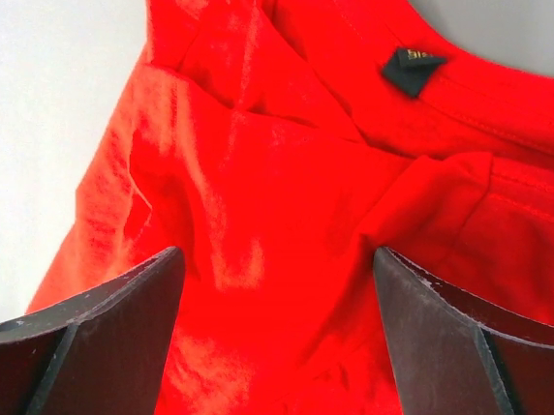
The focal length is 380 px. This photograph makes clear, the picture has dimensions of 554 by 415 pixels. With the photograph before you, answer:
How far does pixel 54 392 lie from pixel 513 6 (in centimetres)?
16.2

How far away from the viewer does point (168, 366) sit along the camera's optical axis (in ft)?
0.596

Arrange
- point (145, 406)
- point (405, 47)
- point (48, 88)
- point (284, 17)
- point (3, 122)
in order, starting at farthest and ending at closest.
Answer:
1. point (3, 122)
2. point (48, 88)
3. point (284, 17)
4. point (405, 47)
5. point (145, 406)

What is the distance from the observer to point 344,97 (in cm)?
14.8

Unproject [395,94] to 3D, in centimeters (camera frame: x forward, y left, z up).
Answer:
(13.8, -4.4, 4.2)

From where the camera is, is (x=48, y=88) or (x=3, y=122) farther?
(x=3, y=122)

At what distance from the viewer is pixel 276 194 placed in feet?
0.508

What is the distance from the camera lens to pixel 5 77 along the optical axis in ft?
0.933

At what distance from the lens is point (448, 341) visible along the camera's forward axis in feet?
0.269

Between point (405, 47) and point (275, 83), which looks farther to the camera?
point (275, 83)

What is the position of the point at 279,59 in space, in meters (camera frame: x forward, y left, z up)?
(0.154, -0.001, 0.061)

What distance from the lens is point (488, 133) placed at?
4.93 inches

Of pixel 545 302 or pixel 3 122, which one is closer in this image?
pixel 545 302

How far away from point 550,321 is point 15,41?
35.1 cm

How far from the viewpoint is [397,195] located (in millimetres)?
130

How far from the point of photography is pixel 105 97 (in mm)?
229

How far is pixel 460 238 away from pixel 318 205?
0.052 meters

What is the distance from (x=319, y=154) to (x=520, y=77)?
0.237 feet

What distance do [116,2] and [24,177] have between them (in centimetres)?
15.2

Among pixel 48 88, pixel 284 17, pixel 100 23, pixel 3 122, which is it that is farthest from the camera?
pixel 3 122

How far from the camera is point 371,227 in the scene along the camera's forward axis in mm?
136

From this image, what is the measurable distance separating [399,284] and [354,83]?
0.078 meters

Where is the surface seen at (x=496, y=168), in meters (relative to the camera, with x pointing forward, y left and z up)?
(0.117, -0.070, 0.012)
